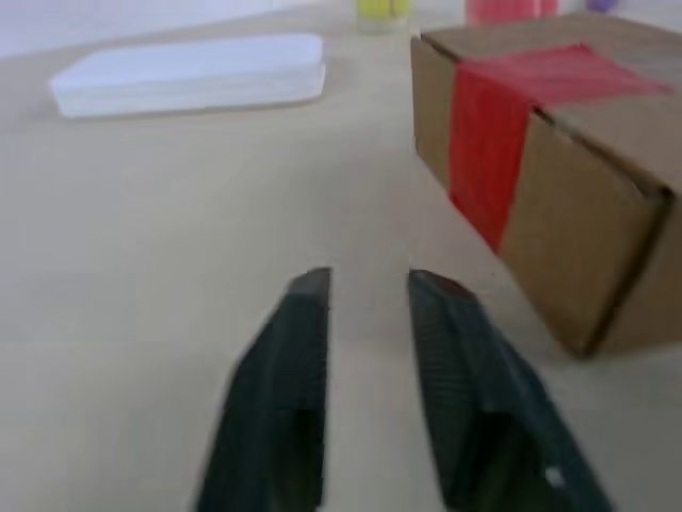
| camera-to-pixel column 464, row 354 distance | 65 millimetres |
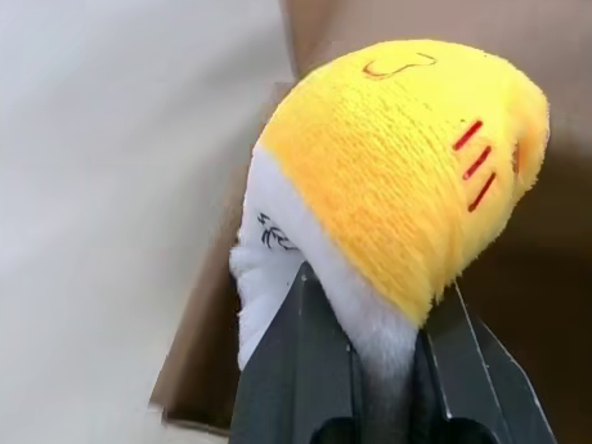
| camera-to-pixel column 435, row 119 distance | 67 millimetres |
